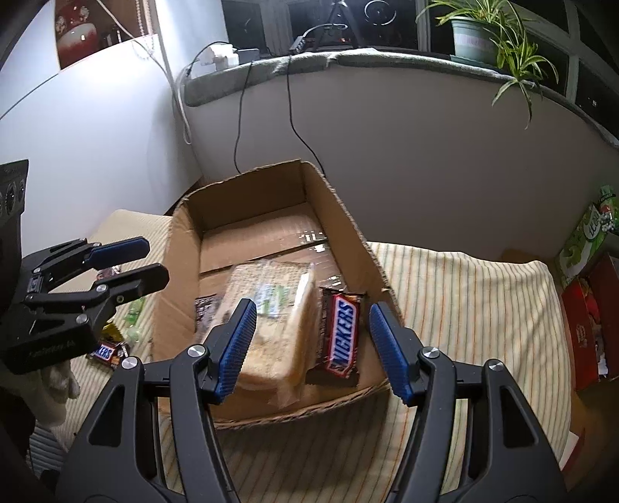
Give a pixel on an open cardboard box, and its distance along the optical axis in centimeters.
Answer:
(248, 178), 27.9 centimeters

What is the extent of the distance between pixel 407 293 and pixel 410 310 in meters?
0.019

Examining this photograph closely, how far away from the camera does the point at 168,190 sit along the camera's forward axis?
59.6 cm

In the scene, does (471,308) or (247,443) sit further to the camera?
(471,308)

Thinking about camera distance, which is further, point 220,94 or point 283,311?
point 220,94

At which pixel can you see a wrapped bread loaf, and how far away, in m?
(271, 321), 0.166 m

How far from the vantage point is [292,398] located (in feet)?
0.437

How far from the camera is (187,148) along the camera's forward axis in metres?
0.621

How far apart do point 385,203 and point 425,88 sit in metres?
0.297

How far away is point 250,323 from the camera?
0.110 meters

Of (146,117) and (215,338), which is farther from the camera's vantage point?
(146,117)

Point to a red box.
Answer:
(585,322)

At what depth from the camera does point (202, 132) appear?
57.0cm

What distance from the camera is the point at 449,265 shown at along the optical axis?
216 millimetres

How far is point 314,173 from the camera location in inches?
10.34

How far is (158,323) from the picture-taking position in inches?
5.92

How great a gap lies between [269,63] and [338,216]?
0.415 metres

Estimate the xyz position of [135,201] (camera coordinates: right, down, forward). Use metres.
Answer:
(-0.463, -0.114, 0.496)

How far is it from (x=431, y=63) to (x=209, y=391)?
50.9 cm

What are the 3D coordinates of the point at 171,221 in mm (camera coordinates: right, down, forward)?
(-157, -25, 234)
